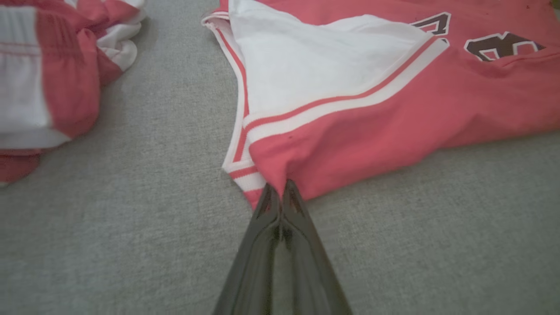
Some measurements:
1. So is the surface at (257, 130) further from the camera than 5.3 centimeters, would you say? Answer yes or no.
yes
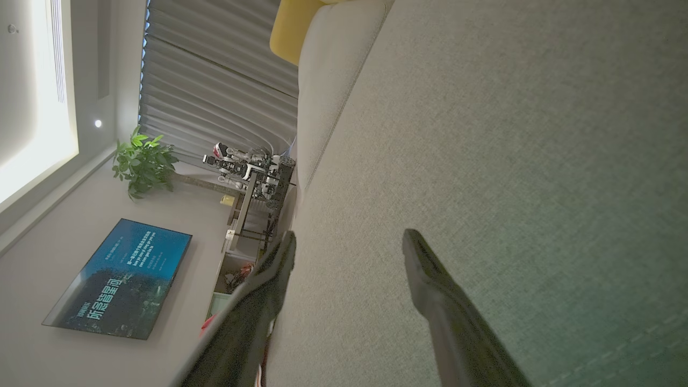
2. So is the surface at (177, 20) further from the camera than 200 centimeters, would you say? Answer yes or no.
yes
